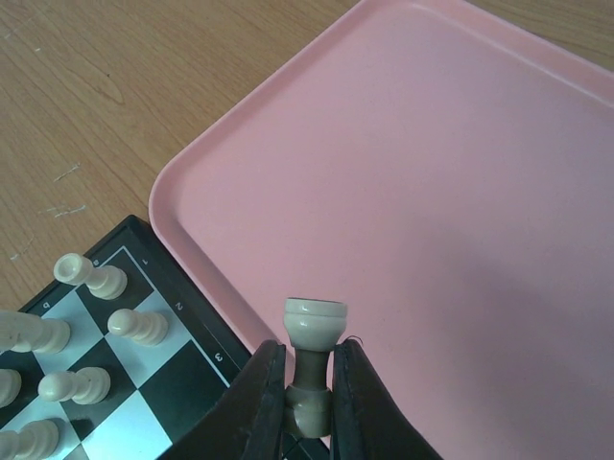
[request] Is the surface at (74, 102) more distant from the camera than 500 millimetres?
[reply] no
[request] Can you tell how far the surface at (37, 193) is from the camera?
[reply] It's roughly 239 millimetres from the lens.
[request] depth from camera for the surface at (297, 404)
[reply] That's 84 millimetres.
